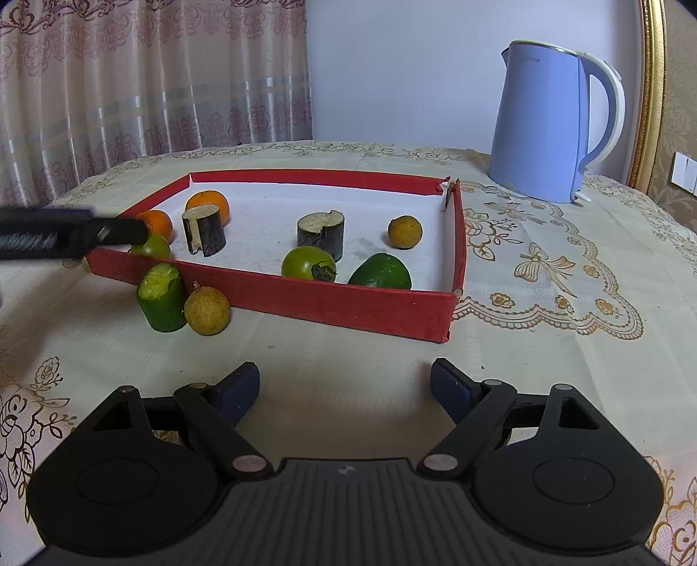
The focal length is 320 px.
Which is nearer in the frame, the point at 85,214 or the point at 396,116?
the point at 85,214

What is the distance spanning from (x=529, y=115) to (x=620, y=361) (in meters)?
0.347

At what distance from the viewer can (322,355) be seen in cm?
17.3

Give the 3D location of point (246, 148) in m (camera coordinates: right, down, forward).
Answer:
(-0.202, -0.291, 0.604)

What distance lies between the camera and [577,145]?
32.8 centimetres

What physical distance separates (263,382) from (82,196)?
0.622 metres

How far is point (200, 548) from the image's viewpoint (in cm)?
3.3

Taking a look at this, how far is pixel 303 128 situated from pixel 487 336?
52.91 inches

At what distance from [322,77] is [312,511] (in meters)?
1.398

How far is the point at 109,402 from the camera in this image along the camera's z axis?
0.071m

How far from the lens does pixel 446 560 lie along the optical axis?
0.033m

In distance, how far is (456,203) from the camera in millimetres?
263

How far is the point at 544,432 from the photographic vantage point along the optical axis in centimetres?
5.9

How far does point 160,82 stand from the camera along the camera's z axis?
2.524 ft

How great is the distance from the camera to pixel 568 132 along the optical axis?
0.323 metres

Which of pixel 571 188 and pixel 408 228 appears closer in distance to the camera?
pixel 408 228

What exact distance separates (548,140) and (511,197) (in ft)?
0.331

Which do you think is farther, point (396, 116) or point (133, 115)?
point (396, 116)

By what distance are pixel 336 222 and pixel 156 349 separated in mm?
148

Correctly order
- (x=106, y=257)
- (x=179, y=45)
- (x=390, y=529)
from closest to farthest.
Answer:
(x=390, y=529) → (x=106, y=257) → (x=179, y=45)

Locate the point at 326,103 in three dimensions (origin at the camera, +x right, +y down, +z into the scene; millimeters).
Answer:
(-74, -763, 1175)

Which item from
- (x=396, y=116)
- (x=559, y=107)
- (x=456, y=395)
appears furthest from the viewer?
(x=396, y=116)

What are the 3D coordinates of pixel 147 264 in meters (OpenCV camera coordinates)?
(-0.140, -0.019, 0.200)
